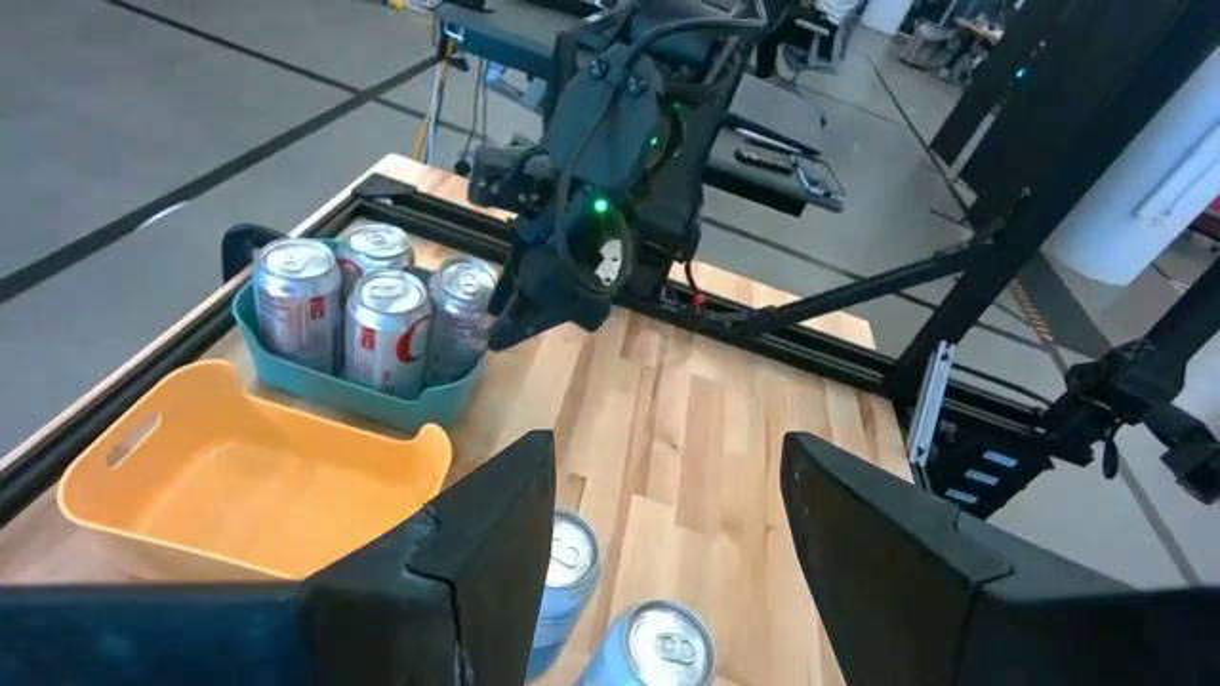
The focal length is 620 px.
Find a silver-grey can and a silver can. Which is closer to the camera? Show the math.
Silver-grey can: at (658, 650), depth: about 33.9 cm
Silver can: at (298, 282), depth: about 47.1 cm
Compare the depths: 33.9 < 47.1
Closer to the camera: silver-grey can
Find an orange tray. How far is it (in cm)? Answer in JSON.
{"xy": [225, 486], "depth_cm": 45.9}
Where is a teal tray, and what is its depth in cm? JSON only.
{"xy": [439, 408], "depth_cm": 51.8}
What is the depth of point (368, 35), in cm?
356.0
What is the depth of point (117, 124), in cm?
223.6
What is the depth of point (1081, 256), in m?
3.943
